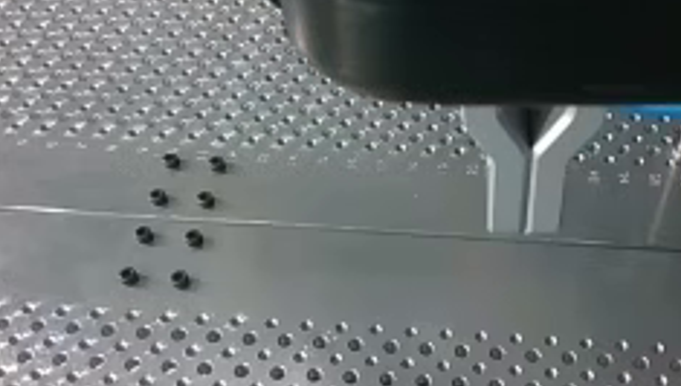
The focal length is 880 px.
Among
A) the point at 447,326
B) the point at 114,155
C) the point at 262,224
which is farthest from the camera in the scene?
the point at 114,155

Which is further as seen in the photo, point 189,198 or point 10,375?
point 189,198

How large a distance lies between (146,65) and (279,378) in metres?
0.275

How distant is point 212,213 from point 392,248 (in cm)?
11.7

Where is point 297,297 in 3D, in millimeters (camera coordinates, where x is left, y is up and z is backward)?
(25, -61, -523)

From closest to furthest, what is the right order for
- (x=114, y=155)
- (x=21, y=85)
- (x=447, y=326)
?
(x=447, y=326) < (x=114, y=155) < (x=21, y=85)

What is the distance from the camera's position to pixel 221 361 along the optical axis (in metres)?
0.502

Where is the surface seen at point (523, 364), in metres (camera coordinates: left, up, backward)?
(-0.101, -0.095, -0.481)

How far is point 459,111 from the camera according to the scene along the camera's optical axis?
60.6cm

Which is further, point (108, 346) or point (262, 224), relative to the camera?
point (262, 224)

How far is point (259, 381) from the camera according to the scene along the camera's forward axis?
49.2 cm

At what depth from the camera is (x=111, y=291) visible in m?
0.538

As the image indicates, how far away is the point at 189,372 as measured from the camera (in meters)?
0.499

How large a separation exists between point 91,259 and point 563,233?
28.6cm

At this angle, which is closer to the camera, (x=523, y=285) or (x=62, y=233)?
(x=523, y=285)

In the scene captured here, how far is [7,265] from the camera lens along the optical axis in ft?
1.829

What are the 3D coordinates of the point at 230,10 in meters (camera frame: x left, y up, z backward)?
(0.084, 0.141, -0.693)

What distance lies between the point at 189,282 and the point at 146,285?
2.5 cm

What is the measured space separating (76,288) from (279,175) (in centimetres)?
13.8

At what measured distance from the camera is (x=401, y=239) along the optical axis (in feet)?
1.779

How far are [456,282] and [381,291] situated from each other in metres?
0.045

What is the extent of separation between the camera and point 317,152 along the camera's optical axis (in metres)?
0.593

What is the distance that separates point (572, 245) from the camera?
0.530 metres
